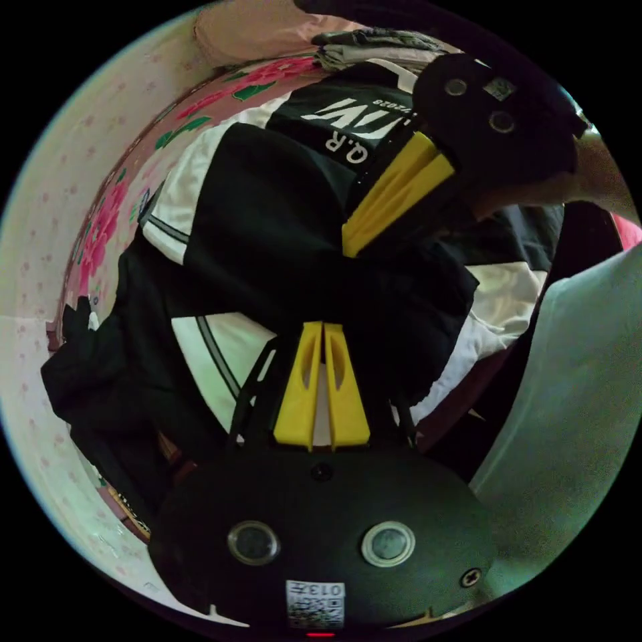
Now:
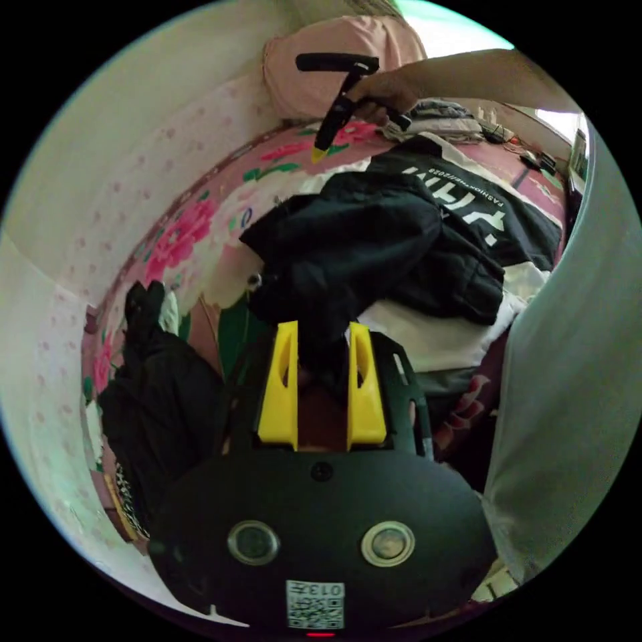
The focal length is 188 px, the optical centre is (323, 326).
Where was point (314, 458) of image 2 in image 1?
on the gripper
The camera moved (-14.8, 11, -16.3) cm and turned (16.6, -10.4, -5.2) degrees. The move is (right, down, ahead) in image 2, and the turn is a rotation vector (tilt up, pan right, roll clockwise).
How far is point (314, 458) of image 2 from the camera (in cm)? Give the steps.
Match in image 1: it moves with the camera, so can't triangulate
Estimated depth: about 4.9 cm
